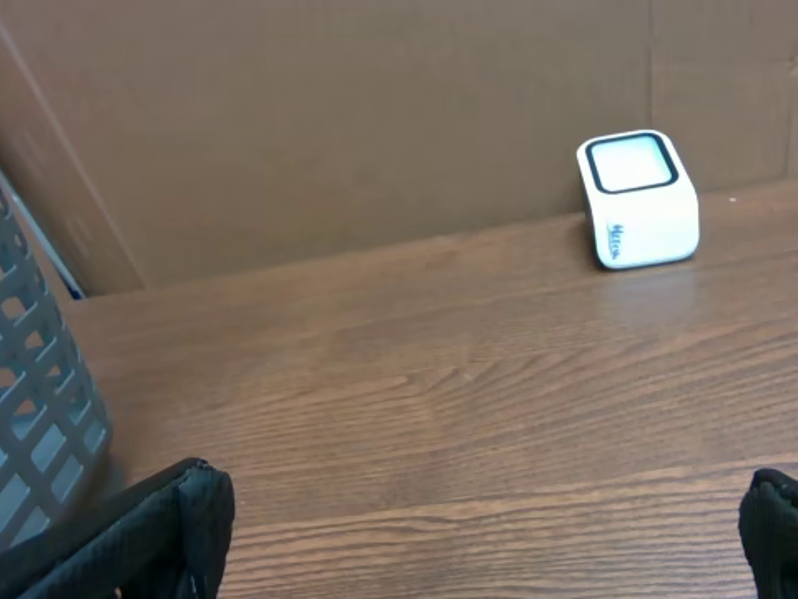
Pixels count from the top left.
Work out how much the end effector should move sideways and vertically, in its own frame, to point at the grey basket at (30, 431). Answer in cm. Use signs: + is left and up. [23.3, -11.0]
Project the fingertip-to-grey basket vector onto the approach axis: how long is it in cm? 14.8
